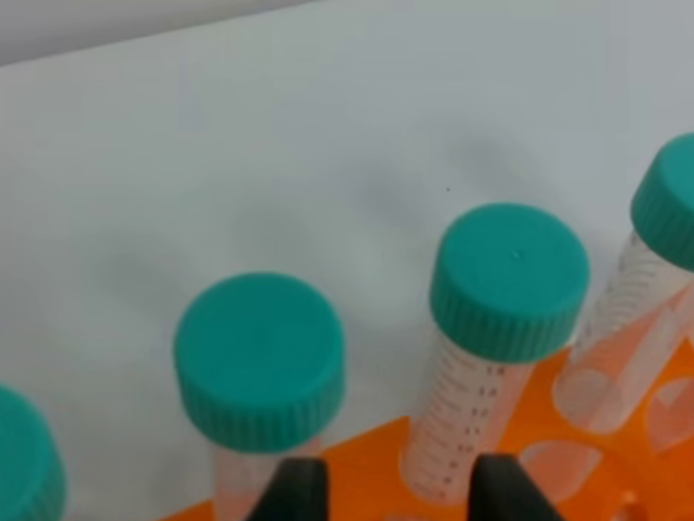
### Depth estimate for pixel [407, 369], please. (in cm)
24.8

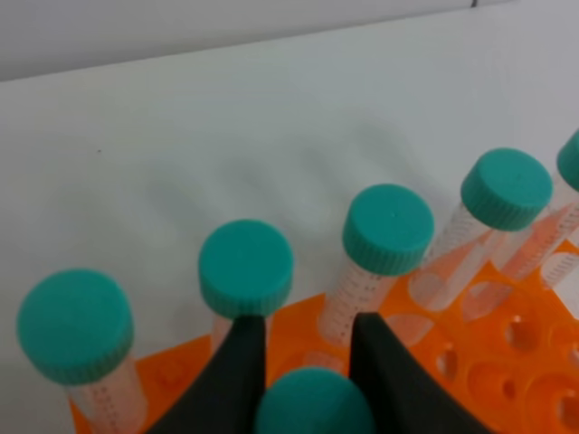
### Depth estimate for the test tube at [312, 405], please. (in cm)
9.9

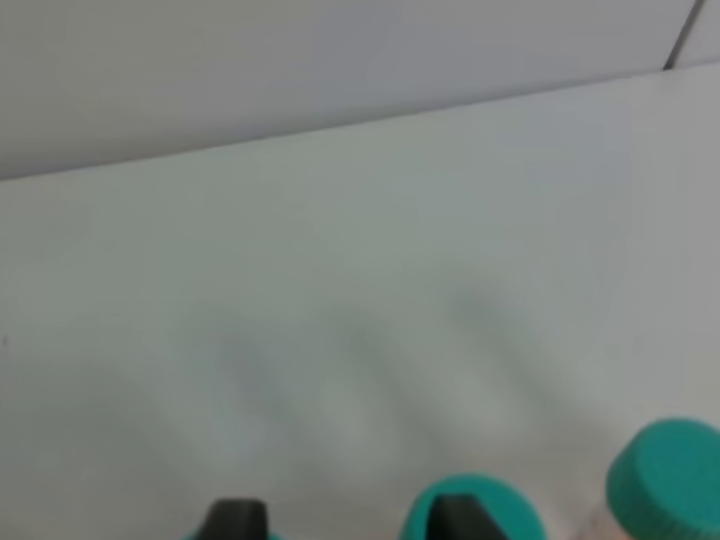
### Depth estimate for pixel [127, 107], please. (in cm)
33.3

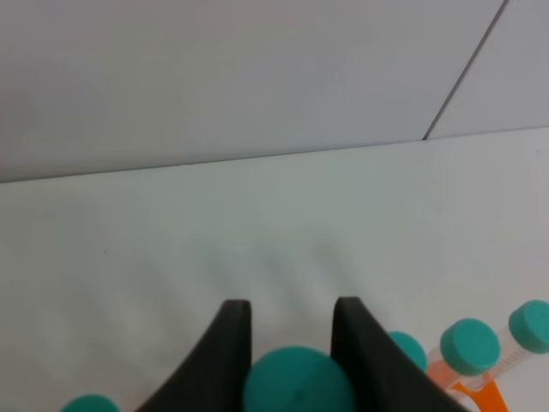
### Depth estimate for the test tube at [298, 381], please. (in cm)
10.1

